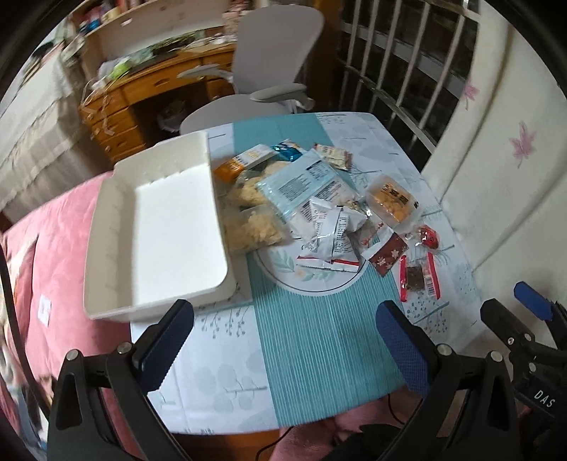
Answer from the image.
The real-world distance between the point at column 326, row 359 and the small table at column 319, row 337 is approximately 1.3 in.
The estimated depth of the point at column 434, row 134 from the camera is 16.4 in.
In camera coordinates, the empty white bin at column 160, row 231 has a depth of 14.3 in.
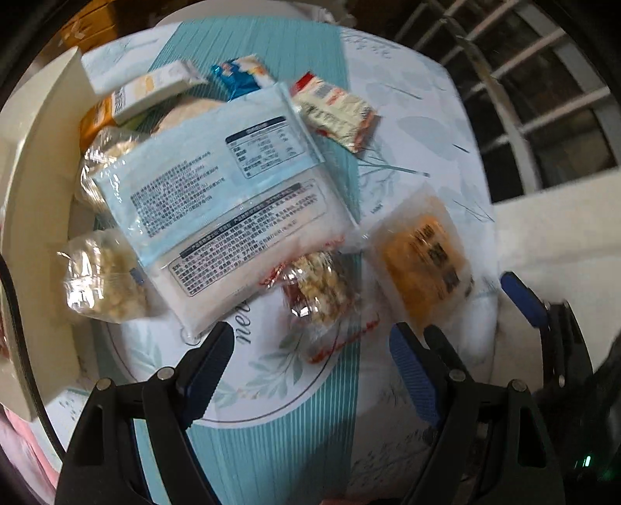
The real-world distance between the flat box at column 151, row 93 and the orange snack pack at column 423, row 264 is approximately 9.6 in.
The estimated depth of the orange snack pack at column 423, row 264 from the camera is 6.1 in.
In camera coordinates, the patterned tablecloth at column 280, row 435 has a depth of 6.4 in.
